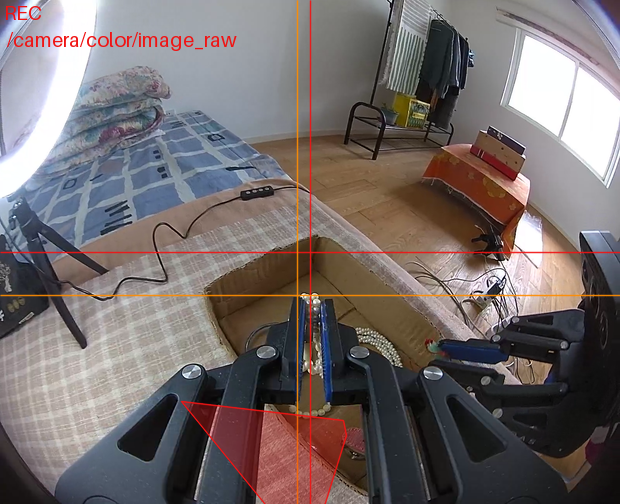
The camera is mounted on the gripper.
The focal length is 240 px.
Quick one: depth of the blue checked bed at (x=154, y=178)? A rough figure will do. around 53 cm
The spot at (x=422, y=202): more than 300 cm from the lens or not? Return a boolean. false
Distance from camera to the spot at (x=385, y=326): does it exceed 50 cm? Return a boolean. false
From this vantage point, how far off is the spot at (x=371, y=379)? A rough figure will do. around 7 cm
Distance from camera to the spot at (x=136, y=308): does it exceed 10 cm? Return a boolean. true
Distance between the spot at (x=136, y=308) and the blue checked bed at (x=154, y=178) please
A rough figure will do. around 43 cm
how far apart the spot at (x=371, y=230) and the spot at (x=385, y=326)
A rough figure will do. around 77 cm
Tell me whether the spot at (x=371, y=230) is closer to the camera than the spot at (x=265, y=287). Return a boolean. false
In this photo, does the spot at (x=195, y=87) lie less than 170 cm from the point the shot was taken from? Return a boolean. true
